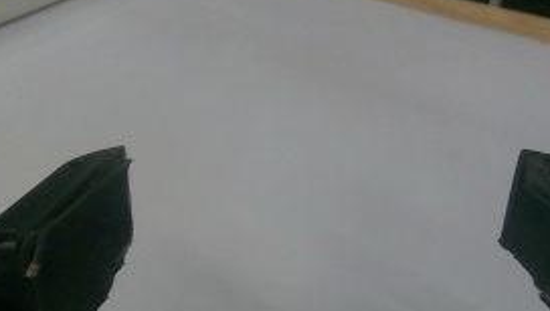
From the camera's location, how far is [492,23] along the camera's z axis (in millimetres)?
437

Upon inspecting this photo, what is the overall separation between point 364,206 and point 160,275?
11.6 centimetres

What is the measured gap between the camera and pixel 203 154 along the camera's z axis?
0.282 metres

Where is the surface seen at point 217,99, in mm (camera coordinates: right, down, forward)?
(-43, -41, 327)

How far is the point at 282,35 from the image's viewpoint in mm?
399

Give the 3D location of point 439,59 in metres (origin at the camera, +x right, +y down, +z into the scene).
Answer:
(0.138, -0.081, 0.367)

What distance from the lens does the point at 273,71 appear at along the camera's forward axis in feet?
1.162

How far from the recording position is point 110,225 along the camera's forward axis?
79mm

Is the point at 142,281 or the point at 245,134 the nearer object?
the point at 142,281

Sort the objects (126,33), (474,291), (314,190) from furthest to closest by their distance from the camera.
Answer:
(126,33) → (314,190) → (474,291)

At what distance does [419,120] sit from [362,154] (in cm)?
5.8

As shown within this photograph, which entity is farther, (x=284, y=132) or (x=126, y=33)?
(x=126, y=33)

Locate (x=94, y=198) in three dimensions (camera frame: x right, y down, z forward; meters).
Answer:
(-0.030, 0.007, 0.074)

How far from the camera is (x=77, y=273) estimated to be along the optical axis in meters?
0.070

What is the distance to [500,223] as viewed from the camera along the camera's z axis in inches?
9.52

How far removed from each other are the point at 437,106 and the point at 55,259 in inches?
11.89

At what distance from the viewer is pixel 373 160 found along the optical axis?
11.01 inches

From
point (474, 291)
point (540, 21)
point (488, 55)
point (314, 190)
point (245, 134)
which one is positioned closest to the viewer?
point (474, 291)

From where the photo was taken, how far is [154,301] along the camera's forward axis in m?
0.207

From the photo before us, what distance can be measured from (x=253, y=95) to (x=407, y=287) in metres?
0.178

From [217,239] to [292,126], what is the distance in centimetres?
10.5

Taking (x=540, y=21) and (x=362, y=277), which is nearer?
(x=362, y=277)

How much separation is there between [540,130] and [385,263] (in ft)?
0.540
